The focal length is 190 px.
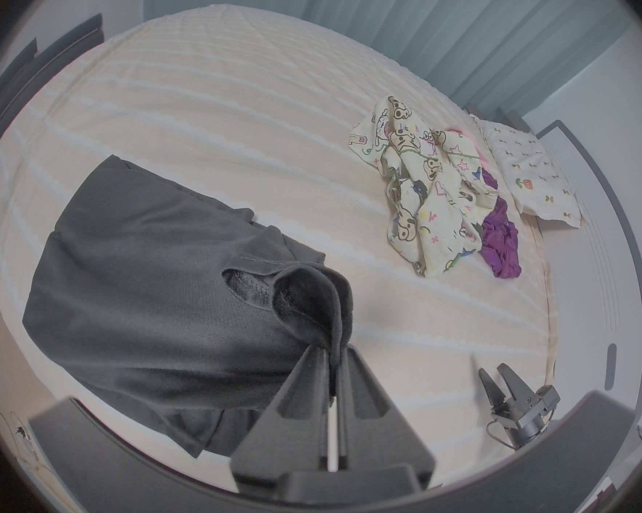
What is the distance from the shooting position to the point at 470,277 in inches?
10.71

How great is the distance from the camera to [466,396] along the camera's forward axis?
0.662 feet

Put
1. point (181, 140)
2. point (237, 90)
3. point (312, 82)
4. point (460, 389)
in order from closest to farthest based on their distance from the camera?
point (181, 140) < point (460, 389) < point (237, 90) < point (312, 82)

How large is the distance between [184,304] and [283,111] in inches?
11.46

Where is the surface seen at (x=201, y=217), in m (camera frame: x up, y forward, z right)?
(0.035, 0.155, -0.110)

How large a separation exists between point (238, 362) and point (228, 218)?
12.6 centimetres

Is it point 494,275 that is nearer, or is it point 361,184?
point 361,184

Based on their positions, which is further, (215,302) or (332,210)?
(332,210)

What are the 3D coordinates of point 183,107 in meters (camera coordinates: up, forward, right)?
(0.215, 0.193, -0.207)

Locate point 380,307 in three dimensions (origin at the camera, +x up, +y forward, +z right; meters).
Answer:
(-0.058, 0.204, 0.067)

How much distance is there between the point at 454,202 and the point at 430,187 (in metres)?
0.046

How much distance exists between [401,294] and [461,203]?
0.162 metres

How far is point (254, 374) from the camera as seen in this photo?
140 millimetres

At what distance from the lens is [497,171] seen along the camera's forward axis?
1.693 feet

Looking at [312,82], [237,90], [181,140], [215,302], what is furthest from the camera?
[312,82]

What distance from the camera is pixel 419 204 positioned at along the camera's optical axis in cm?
21.1

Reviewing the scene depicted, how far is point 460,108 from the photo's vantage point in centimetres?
68.8

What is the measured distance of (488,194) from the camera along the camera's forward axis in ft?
0.754

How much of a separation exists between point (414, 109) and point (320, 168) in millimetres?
445

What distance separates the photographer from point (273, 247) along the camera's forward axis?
164 millimetres

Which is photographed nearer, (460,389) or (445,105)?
(460,389)

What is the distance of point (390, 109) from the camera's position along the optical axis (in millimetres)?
216

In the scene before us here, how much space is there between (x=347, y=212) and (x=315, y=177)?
0.060 meters
